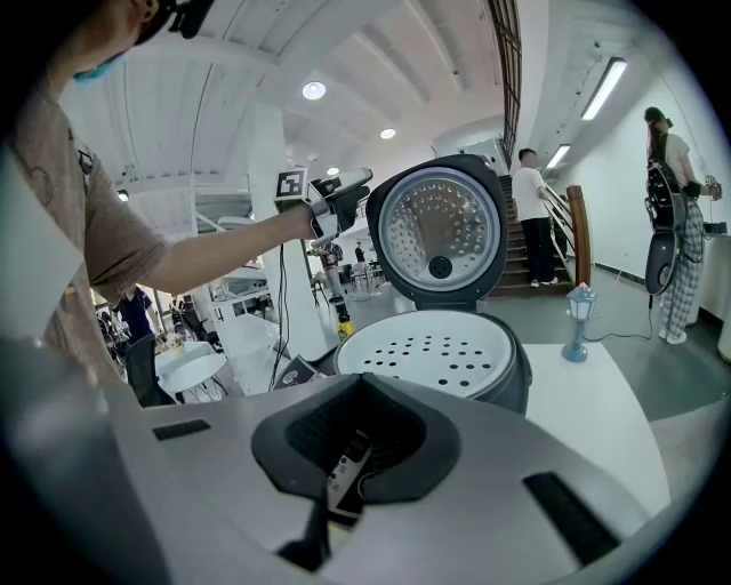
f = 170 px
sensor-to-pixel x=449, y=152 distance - 5.3 meters
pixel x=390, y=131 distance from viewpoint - 4.6 meters
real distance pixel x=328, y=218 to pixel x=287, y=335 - 1.2 meters
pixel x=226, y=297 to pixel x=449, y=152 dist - 8.1 meters
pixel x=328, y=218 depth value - 0.3 meters
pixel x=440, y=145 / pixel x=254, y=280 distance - 7.8 meters
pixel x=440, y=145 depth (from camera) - 5.2 meters
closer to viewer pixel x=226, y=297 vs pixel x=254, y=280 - pixel x=226, y=297
